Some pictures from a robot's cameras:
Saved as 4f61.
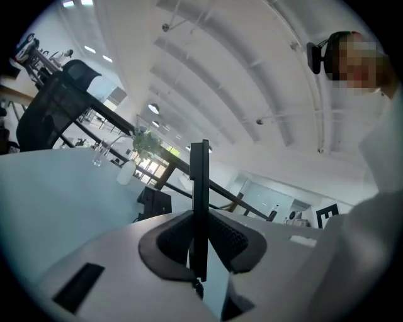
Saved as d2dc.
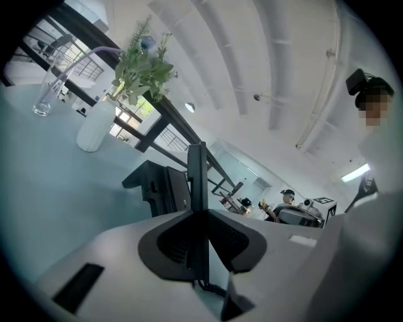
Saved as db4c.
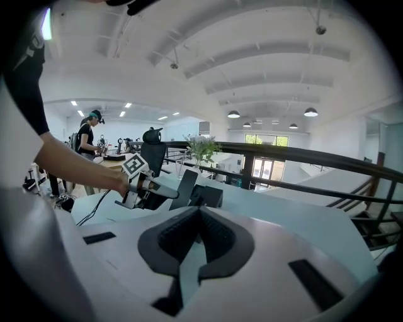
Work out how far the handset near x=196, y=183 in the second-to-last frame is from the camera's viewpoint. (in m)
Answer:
0.11 m
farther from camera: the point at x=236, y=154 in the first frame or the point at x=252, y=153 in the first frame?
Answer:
the point at x=236, y=154 in the first frame
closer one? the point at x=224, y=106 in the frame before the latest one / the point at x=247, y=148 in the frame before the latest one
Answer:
the point at x=247, y=148 in the frame before the latest one
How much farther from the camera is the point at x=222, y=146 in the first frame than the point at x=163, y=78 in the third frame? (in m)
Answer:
3.19 m
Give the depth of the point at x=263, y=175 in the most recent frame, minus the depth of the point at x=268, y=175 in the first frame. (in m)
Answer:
3.45 m
